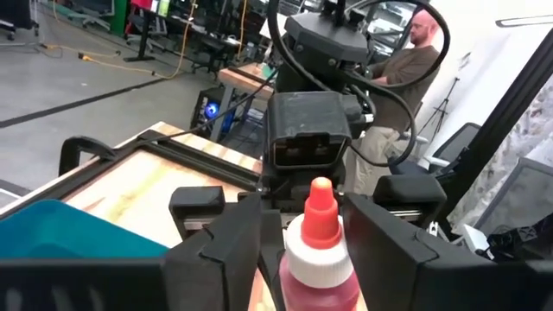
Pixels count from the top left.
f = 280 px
If the camera were level and pointing due south, would the blue tray @ (50, 230) be toward the east or west?
(A) west
(B) east
(B)
Scanning sideways across the image, starting from which edge, right or left, would the blue tray @ (50, 230) turn up later?
(A) right
(B) left
(A)
